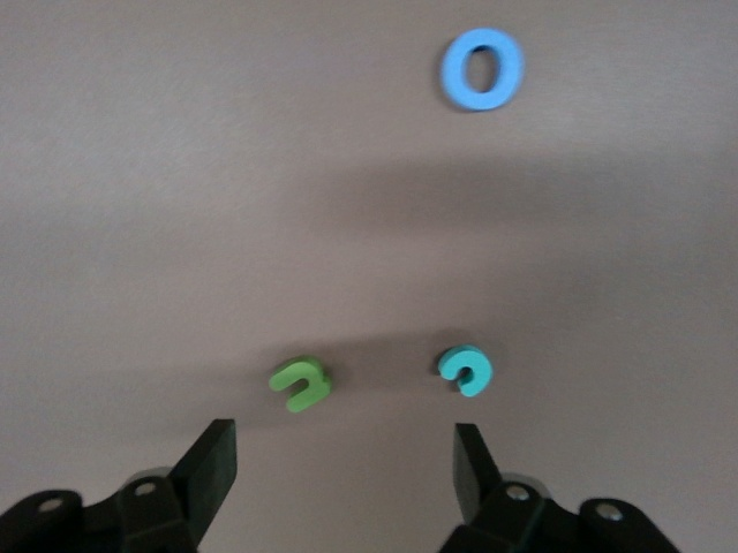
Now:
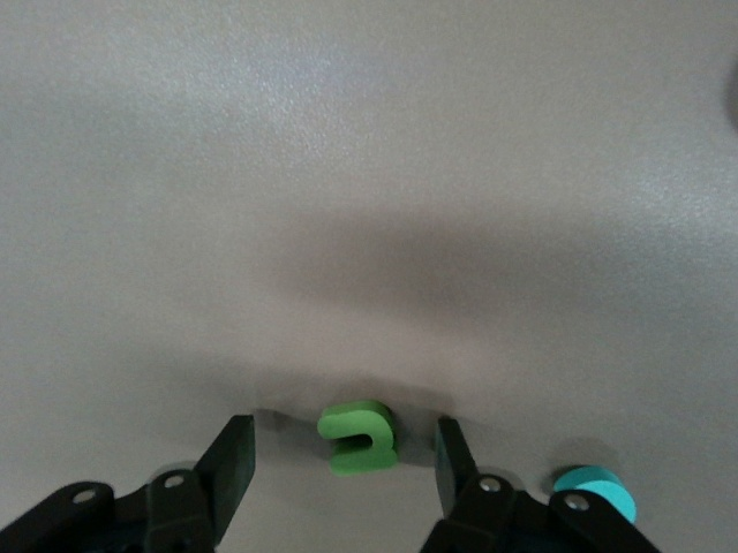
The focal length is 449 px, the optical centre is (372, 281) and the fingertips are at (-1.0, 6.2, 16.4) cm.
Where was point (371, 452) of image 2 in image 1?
[310, 389]
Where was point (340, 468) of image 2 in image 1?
[293, 407]
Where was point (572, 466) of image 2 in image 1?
[446, 350]
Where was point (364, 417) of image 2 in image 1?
[299, 367]
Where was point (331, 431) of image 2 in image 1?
[278, 384]
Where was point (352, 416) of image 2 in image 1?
[290, 369]
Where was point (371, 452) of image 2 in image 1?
[310, 389]
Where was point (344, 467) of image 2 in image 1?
[295, 405]
